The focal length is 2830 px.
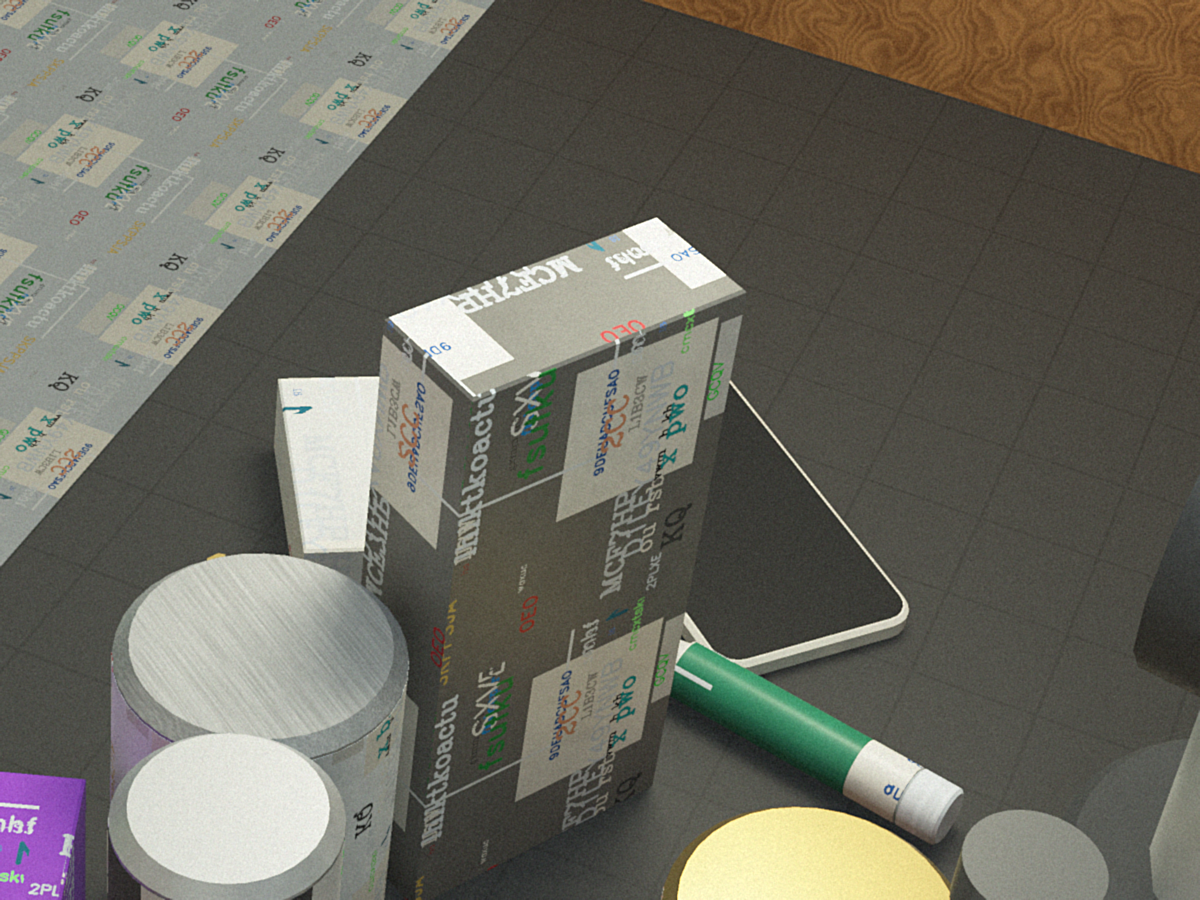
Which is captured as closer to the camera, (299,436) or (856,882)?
(856,882)

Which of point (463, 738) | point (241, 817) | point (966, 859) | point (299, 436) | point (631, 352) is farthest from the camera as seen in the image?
point (299, 436)

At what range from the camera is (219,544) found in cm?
89.4

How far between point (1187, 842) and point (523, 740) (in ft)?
0.595

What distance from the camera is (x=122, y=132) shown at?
218.3 centimetres

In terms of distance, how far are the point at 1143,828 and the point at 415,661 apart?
21.7 centimetres

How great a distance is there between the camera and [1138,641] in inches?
27.99

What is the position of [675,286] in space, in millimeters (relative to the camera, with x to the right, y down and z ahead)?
(19, -41, 715)

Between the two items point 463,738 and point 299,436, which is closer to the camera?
point 463,738

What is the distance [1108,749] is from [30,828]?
0.344m

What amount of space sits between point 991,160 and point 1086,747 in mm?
320

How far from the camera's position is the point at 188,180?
214.5cm

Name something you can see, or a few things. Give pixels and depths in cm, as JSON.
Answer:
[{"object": "marker", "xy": [815, 743], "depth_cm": 83.6}]

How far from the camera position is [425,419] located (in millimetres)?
692

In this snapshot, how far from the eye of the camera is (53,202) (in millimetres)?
2104

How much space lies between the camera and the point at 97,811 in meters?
0.803

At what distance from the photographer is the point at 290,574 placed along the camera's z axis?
727 millimetres

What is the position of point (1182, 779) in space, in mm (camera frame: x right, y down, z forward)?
(158, 89, 766)
